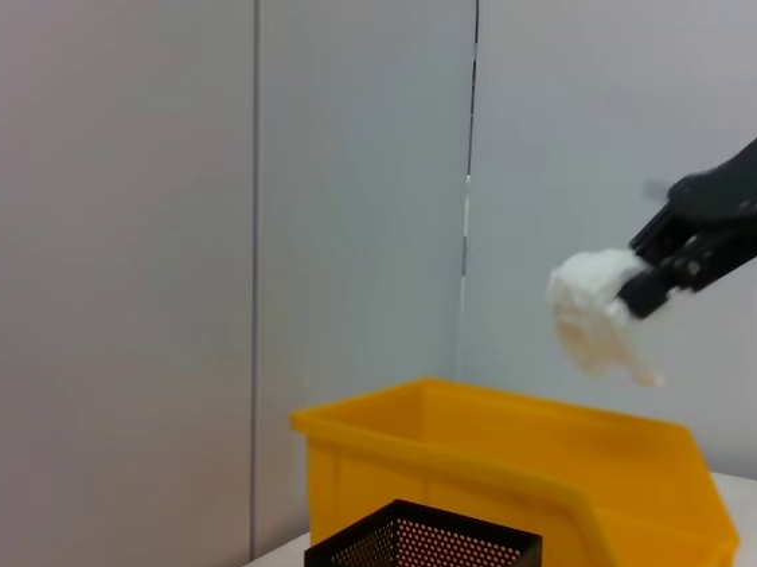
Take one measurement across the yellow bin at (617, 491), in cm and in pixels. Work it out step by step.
Actual size ≈ 23.7 cm
Edges: (309, 478), (733, 558)
Size in the image = sqrt((733 - 309)^2 + (558 - 478)^2) = 431 px
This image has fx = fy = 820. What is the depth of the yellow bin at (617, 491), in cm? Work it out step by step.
Depth = focal length * actual size / size in the image = 820 * 23.7 / 431 = 45.1 cm
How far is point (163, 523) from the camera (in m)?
0.494
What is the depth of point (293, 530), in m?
0.626
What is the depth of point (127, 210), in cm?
44.2
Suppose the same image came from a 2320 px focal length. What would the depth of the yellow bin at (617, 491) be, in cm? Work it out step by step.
Depth = focal length * actual size / size in the image = 2320 * 23.7 / 431 = 127.6 cm
